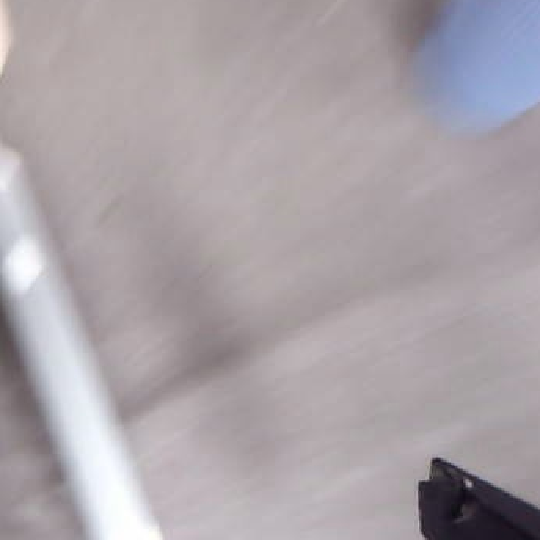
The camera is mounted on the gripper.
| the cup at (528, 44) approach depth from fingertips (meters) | 0.192 |
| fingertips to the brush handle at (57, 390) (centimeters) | 15.5 |
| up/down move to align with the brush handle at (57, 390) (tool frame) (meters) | down 0.041 |
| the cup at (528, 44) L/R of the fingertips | right |
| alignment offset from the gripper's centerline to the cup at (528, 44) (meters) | right 0.130 / up 0.082 |
